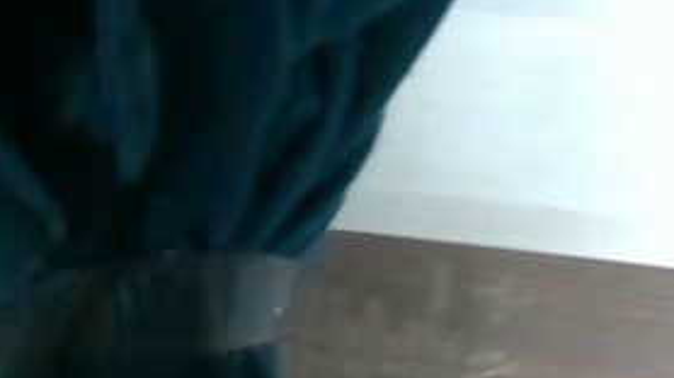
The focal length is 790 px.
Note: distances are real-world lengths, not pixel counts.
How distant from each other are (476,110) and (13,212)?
9.4cm

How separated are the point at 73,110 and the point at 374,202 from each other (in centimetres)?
7.7

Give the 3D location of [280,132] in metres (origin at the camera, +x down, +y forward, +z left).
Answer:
(-0.008, 0.112, 0.008)

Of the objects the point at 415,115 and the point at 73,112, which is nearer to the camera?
the point at 73,112

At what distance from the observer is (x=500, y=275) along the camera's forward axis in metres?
0.155

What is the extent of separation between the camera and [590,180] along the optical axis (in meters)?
0.152

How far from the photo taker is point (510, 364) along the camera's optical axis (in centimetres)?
15.7

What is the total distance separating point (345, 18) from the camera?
0.110m

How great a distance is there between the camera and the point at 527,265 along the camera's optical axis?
0.155m

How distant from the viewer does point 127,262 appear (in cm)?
10.0

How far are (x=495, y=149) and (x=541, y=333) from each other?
0.037 m

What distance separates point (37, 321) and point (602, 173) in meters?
0.106

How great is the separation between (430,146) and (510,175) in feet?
0.051

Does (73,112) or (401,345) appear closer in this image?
(73,112)

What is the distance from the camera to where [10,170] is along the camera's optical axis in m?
0.079

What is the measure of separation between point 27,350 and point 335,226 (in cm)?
7.5

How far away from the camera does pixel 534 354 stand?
157mm

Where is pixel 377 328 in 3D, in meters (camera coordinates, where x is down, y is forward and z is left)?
(0.028, 0.157, -0.007)

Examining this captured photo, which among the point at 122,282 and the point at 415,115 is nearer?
the point at 122,282

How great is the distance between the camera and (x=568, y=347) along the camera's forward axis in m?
0.157

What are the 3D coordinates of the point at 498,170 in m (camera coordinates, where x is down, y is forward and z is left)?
(-0.003, 0.152, -0.029)
